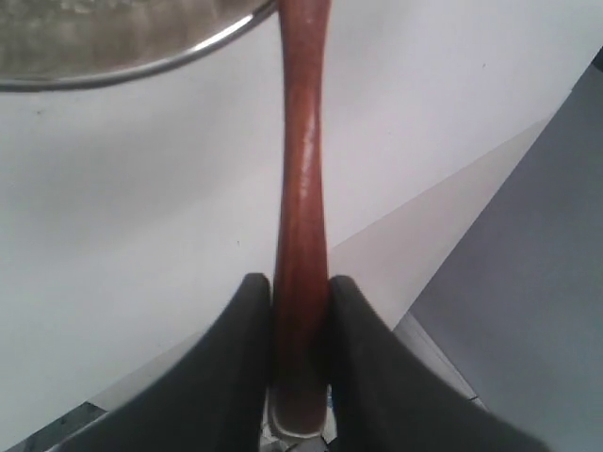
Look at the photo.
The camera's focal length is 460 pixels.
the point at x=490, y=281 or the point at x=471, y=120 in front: The point at x=471, y=120.
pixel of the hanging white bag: Hanging white bag not visible.
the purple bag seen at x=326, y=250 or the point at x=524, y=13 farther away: No purple bag visible.
